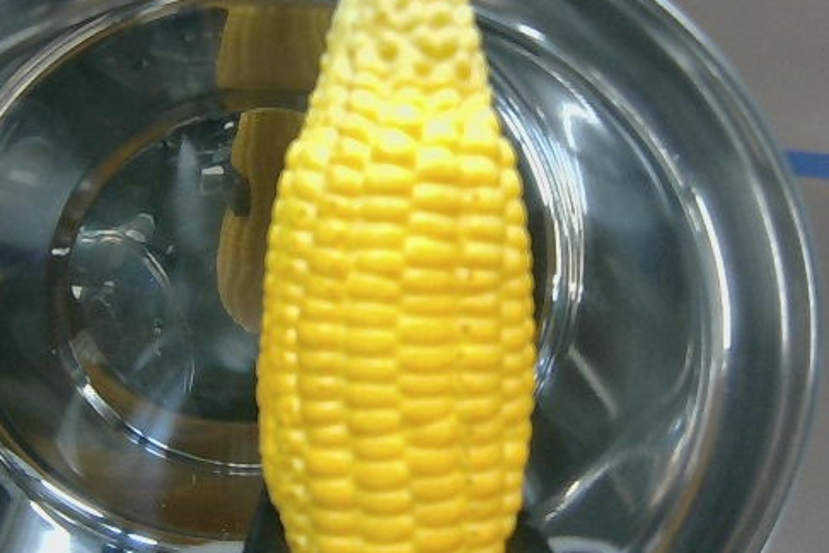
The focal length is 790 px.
Please say if the pot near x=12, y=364 is on the left or right of the tool. Use a full sentence.
Answer:
In the photo, the pot is found to the left of the gripper.
Check the distance from my fingertips to the corn near x=394, y=369. I need it in centimetres. Use a full sentence.
Answer:
From the fingertips, the distance to the corn near x=394, y=369 comes to 6.2 cm.
Camera distance of the pot, in centimetres? Use a full sentence.
Answer:
Relative to the camera, the pot sits at a depth of 25.0 cm.
